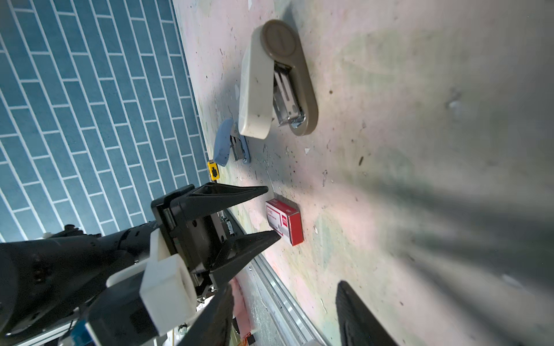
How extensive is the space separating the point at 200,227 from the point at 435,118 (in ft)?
0.62

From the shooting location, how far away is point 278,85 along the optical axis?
0.12 meters

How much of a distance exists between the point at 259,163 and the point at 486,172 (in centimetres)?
20.8

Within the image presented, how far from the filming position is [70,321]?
6.35 inches

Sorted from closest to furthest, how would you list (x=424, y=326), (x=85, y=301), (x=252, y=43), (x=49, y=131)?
(x=424, y=326) < (x=252, y=43) < (x=85, y=301) < (x=49, y=131)

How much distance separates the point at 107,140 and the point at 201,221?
650 mm

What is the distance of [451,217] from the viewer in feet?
0.24

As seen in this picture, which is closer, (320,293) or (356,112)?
(356,112)

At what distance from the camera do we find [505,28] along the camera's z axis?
5.3 cm

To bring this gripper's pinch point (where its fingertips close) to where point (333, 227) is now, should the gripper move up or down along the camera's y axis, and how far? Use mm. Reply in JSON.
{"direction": "up", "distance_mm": 19}

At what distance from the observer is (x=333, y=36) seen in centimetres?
10.2

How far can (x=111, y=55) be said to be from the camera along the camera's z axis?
23.05 inches

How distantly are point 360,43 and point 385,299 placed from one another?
5.03 inches

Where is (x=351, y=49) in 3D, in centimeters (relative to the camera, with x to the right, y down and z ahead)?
(3.4, -6.0, 9.5)

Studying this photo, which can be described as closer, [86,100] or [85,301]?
[85,301]

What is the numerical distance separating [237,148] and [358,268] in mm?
207

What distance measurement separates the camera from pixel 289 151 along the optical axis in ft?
0.56

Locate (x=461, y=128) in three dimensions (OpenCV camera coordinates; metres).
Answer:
(0.060, -0.017, 0.065)

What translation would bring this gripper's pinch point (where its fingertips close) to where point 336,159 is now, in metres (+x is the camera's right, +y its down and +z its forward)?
(0.035, -0.063, 0.028)

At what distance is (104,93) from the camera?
0.59m

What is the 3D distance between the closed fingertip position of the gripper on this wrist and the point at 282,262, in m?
0.17

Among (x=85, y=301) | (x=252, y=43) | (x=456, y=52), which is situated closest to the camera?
(x=456, y=52)

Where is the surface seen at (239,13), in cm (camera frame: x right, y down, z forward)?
(-4.2, -15.7, 19.5)

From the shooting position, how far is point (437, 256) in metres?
0.08

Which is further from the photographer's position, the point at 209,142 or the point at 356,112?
the point at 209,142

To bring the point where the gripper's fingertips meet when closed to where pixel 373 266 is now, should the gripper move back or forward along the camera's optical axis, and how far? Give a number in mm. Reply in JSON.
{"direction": "forward", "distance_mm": 21}
